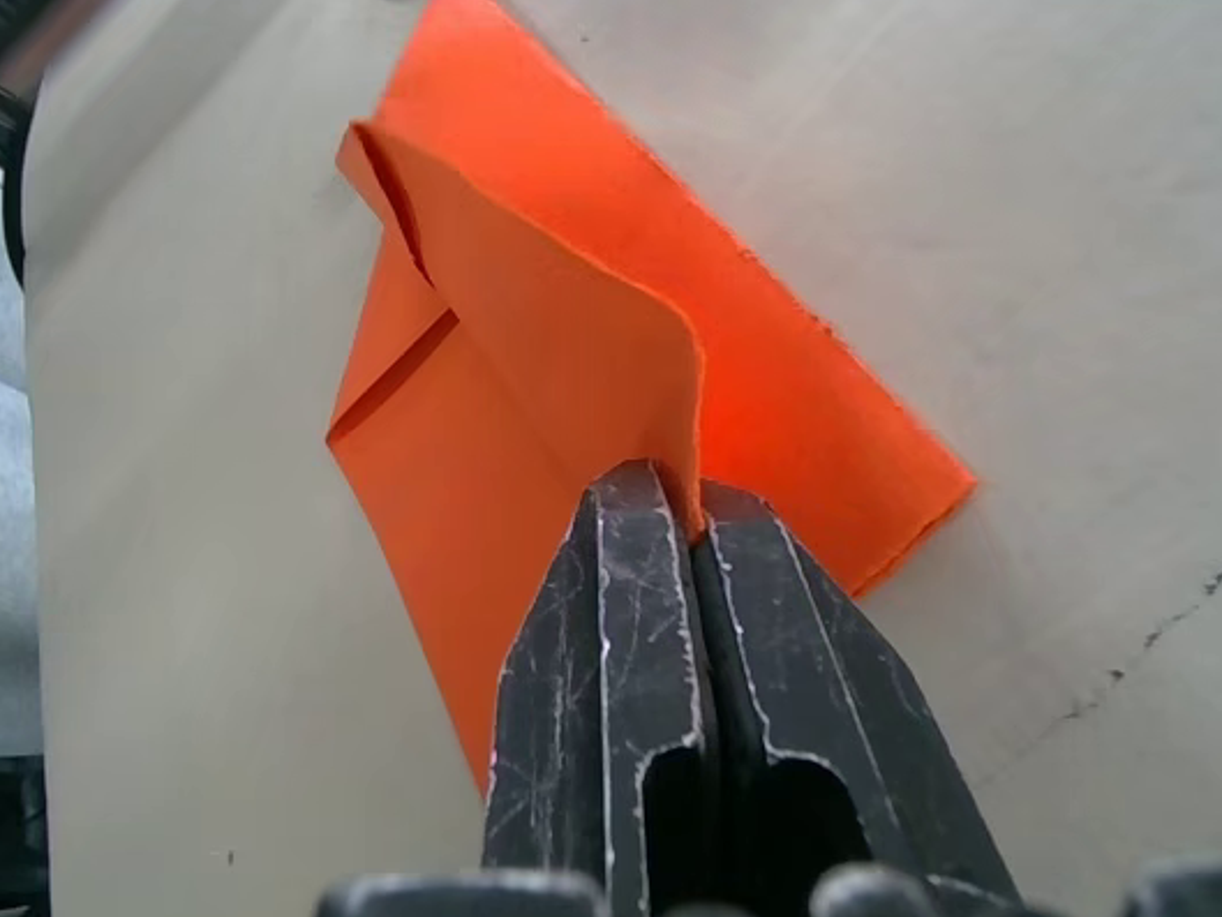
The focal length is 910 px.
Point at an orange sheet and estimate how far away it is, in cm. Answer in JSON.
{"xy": [599, 289], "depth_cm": 10.9}
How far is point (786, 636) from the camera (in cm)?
6.5
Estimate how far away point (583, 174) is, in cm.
14.8
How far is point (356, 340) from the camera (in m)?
0.176
